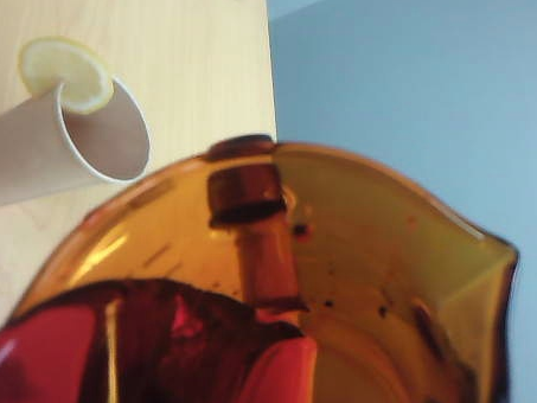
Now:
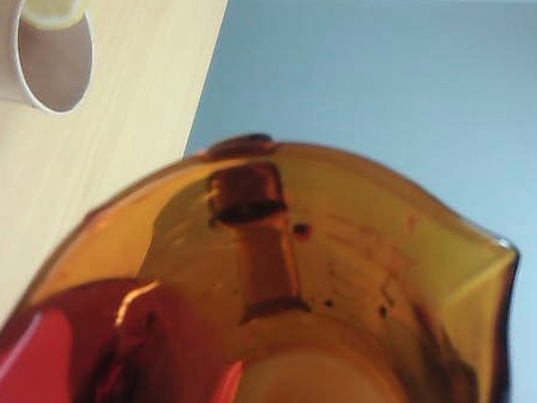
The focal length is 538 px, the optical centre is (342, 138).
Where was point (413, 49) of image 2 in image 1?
out of view
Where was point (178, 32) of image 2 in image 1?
[230, 71]
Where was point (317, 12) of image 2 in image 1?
[362, 1]
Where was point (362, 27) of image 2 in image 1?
out of view
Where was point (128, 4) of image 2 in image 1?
[174, 64]
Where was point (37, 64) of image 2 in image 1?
[102, 146]
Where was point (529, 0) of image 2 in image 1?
out of view
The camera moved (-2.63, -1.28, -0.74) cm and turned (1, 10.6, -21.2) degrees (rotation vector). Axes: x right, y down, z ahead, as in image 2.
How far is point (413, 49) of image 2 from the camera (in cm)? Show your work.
Match in image 1: out of view, so can't triangulate
Depth: about 232.7 cm
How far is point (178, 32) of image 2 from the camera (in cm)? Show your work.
Match in image 1: (230, 71)
Lens distortion: small
With the camera's turn undone = (230, 71) rotated by (-1, -10.6, 21.2) degrees = (156, 20)
Parallax in x = 156 - 178 = -22 px
Pixels from centre = 156 - 342 = -186 px
Depth = (focal length * move right - pixels from centre * move ahead) / parallax = (538 * (-2.63) - (-186) * (-0.74)) / (-22) = (-1414.94 - 137.64) / (-22) = -1552.58 / (-22) = 70.6 cm
